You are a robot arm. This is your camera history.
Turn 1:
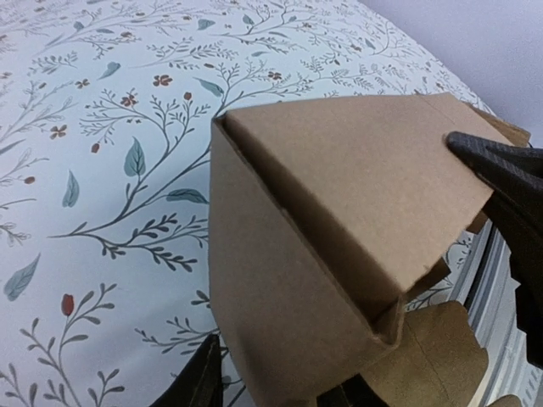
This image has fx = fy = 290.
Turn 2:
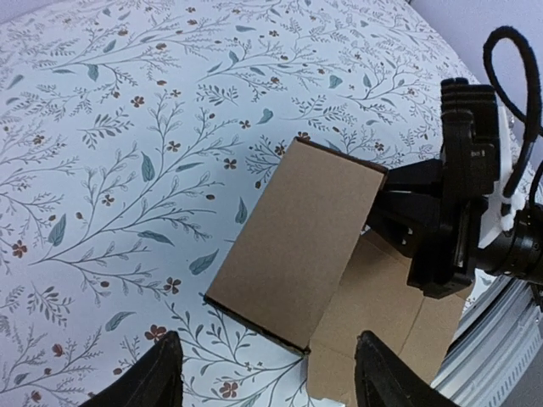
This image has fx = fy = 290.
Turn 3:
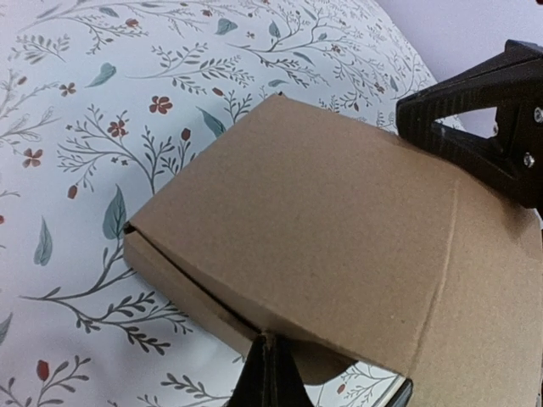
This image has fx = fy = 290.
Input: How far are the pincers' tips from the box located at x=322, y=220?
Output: 4.9 cm.
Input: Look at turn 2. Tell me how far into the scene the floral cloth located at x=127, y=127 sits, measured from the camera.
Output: 28.4 cm.
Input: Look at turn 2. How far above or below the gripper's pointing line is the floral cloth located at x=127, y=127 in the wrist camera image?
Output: Up by 3.9 cm.
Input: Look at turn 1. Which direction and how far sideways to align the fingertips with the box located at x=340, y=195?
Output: Right by 1.3 cm.
